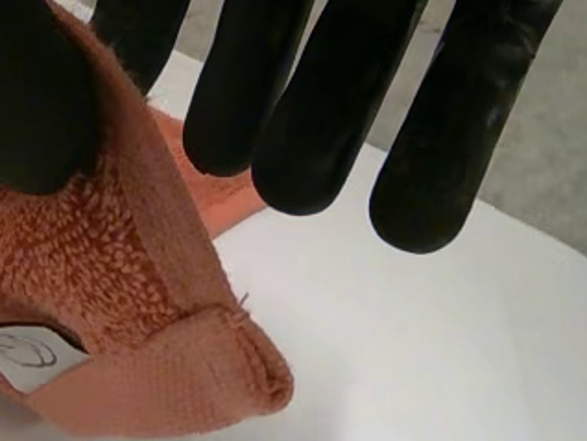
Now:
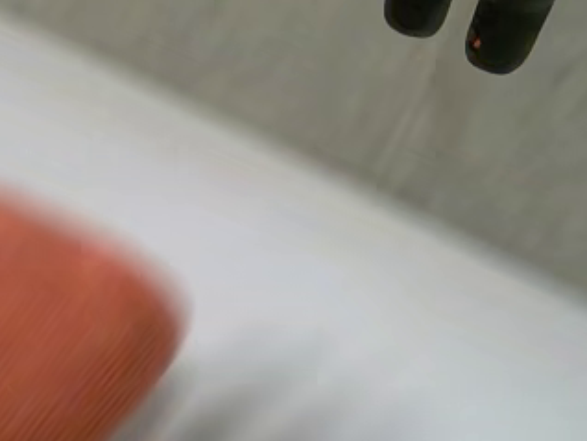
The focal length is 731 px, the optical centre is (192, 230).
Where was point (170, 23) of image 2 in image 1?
out of view
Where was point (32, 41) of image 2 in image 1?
out of view
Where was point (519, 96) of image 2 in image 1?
out of view
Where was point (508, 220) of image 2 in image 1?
out of view
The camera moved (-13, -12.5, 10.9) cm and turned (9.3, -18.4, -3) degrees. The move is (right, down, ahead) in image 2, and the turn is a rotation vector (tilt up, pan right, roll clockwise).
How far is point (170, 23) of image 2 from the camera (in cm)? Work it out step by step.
In image 1: out of view, so can't triangulate
Estimated depth ≈ 71.9 cm
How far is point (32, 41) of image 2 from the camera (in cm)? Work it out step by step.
In image 1: out of view, so can't triangulate
Estimated depth ≈ 75.6 cm
